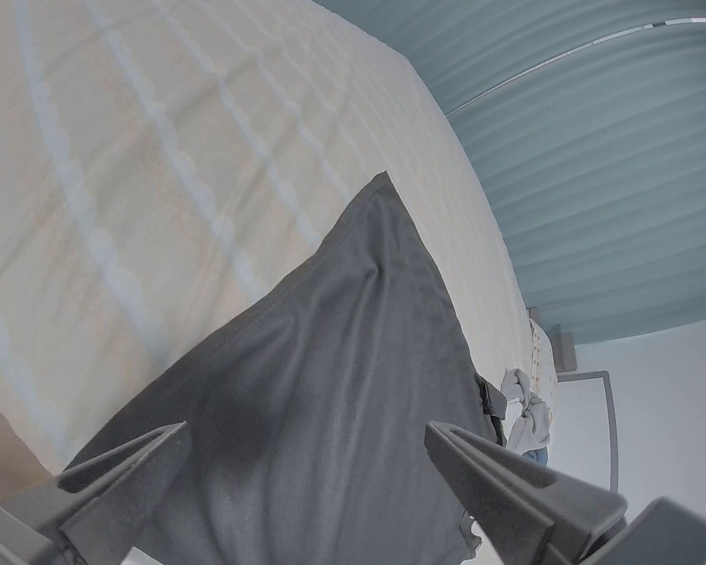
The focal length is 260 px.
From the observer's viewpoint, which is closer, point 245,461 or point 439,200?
point 245,461

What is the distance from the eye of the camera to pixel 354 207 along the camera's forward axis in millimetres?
280

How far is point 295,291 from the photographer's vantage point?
18.8 cm

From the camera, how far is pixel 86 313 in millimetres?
87

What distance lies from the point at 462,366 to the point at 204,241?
0.399 m

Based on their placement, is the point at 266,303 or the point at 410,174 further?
the point at 410,174

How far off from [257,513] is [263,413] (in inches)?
2.79

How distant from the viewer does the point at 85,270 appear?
9.1 cm

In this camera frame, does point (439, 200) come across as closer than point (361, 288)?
No

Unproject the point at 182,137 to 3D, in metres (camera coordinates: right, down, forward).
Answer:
(-0.122, -0.112, 0.151)

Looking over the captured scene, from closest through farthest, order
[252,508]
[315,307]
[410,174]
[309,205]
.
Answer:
[252,508]
[315,307]
[309,205]
[410,174]

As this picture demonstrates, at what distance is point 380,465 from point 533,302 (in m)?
1.844

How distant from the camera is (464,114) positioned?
1.247m

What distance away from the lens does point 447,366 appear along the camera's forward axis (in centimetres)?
35.1

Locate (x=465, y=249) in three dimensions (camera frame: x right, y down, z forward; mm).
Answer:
(259, -77, 576)

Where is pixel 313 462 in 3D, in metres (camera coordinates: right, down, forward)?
(-0.025, 0.131, 0.160)

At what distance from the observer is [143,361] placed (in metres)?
0.105

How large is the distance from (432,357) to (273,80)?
15.24 inches

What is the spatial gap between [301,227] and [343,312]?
0.269 feet

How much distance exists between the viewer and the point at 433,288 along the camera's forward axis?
35.6 centimetres

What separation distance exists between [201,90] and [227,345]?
21.8cm

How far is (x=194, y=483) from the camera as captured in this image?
9.9 centimetres

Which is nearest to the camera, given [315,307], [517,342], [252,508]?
[252,508]
